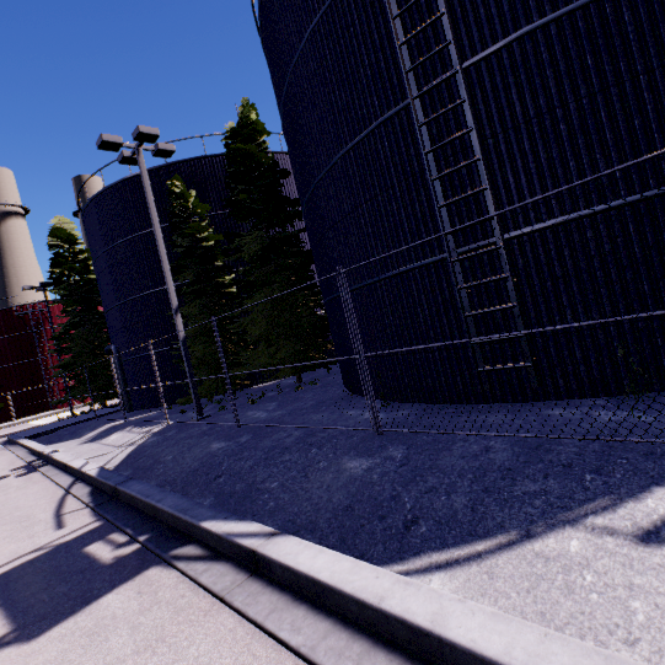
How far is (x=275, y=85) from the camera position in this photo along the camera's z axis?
12377 millimetres

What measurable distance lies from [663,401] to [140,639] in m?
6.84

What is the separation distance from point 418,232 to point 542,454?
15.5 feet

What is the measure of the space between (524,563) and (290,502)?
3525 mm

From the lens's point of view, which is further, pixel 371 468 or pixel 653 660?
pixel 371 468

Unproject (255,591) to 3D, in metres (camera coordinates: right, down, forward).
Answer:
(-0.69, 2.36, 3.77)

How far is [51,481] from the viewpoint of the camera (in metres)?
11.0

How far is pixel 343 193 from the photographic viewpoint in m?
9.44

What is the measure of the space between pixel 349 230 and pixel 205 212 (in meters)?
11.9

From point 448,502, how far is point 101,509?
614 centimetres

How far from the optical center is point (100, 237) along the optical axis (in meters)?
22.8

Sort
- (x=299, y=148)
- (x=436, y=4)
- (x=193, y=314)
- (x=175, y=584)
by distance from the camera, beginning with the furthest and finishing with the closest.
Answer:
(x=193, y=314)
(x=299, y=148)
(x=436, y=4)
(x=175, y=584)

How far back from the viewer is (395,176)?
26.0ft

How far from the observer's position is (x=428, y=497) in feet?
15.6

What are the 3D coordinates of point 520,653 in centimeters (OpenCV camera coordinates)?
(104, 175, 220)

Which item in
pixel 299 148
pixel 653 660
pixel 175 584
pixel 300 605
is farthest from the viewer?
pixel 299 148

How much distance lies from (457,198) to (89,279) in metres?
30.2

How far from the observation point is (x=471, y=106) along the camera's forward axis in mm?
6338

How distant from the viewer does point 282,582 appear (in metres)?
3.80

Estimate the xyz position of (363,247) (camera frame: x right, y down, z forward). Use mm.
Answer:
(752, -2036, 9200)

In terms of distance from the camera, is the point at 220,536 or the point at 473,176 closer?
the point at 220,536

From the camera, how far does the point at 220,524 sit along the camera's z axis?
4.87m

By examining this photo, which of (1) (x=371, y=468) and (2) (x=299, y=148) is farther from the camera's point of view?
(2) (x=299, y=148)
